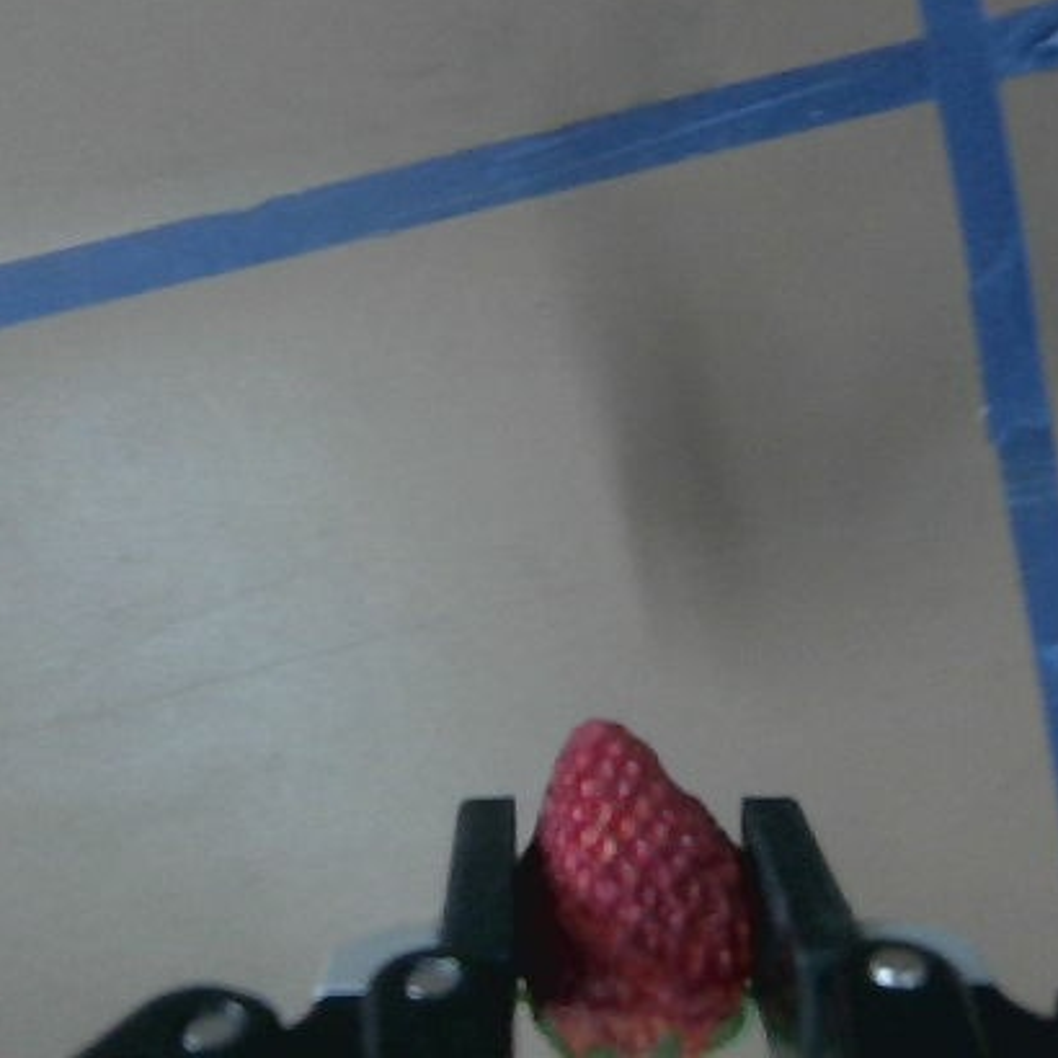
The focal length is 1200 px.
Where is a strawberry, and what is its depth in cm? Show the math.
Location: (633, 917)
Edge pixels: (519, 888), (747, 888)
Size in pixels = 747 − 519 = 228 px
Real size ≈ 2.6 cm
Distance from the camera = focal length × real size / size in pixels = 1200 × 2.6 / 228 = 13.7 cm
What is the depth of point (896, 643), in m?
0.211
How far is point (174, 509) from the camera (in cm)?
20.8
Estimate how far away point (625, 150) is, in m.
0.196
